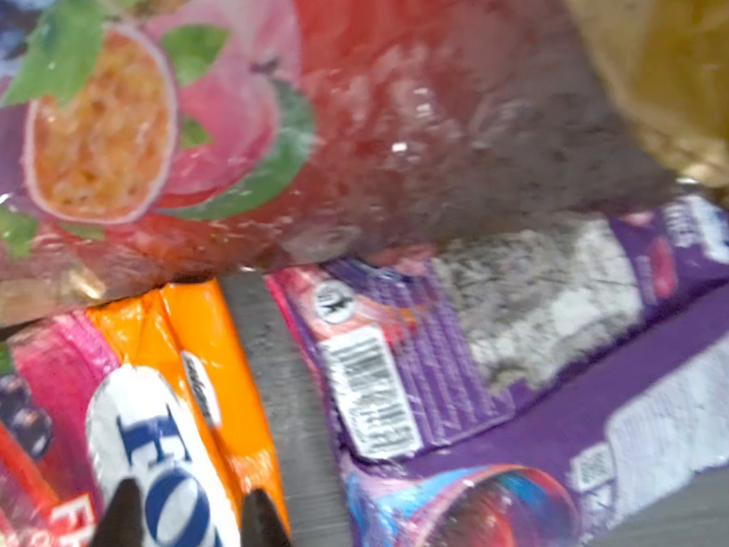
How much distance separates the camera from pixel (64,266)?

Maybe 10.6 cm.

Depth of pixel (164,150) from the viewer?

Approximately 9.6 cm.

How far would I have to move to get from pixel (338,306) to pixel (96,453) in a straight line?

About 8.1 cm apart.

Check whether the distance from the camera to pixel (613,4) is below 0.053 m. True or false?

false

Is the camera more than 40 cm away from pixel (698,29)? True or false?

false

